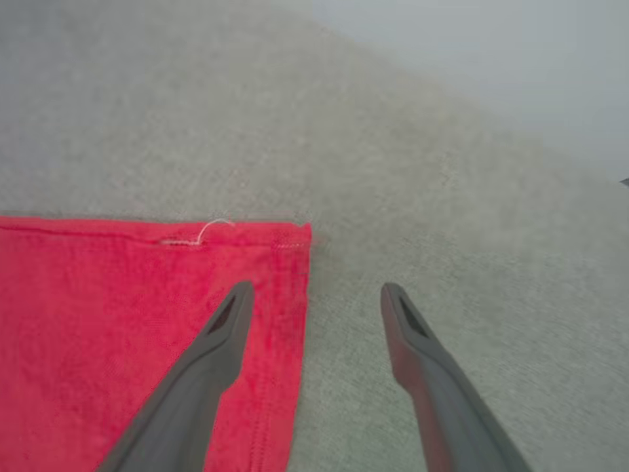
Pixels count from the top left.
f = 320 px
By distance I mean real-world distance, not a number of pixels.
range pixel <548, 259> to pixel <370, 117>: 13 cm.
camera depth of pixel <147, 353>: 15 cm.
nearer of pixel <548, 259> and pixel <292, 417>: Pixel <292, 417>.
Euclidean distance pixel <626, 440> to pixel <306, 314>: 19 cm.
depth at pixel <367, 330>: 17 cm.
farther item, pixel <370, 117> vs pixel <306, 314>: Pixel <370, 117>.
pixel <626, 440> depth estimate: 17 cm.
